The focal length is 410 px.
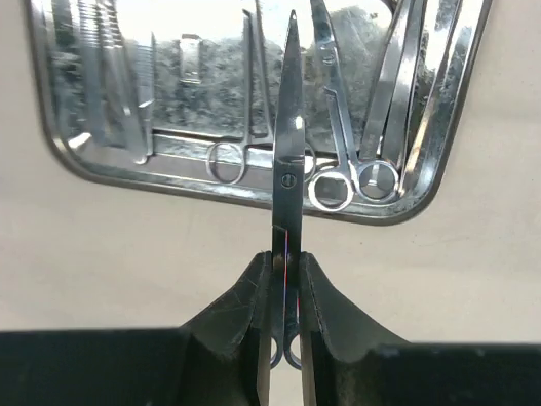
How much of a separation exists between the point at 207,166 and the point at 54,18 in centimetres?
12.0

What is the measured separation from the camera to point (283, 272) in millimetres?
135

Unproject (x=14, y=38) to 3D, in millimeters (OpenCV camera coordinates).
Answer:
(-154, -99, 251)

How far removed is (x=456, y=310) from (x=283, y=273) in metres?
0.188

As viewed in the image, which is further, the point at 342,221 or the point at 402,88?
the point at 342,221

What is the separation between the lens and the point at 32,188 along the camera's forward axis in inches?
11.47

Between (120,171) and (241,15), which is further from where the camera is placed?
(120,171)

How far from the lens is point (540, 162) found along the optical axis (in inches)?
8.75

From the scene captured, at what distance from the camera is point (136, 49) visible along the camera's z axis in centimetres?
23.9

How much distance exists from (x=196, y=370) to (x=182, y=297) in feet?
0.897

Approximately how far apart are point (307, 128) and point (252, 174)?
0.045 m

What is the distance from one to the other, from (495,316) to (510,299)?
0.052ft

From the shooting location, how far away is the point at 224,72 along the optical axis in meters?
0.235

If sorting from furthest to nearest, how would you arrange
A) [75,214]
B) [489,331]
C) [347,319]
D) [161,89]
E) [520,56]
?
[75,214] > [489,331] > [161,89] > [520,56] > [347,319]

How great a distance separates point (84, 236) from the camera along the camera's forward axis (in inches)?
11.82

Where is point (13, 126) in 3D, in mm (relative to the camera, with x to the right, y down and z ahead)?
(-170, -51, 274)

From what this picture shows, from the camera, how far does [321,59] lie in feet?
0.730

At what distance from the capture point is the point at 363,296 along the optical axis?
0.906 feet

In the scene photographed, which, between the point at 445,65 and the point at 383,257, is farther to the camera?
the point at 383,257

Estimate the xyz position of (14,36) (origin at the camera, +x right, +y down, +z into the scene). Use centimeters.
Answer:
(-15.4, -10.0, 25.1)

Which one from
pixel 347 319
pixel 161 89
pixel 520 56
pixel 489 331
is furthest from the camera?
pixel 489 331

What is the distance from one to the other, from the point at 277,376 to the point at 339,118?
0.208m

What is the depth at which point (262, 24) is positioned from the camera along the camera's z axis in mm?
221
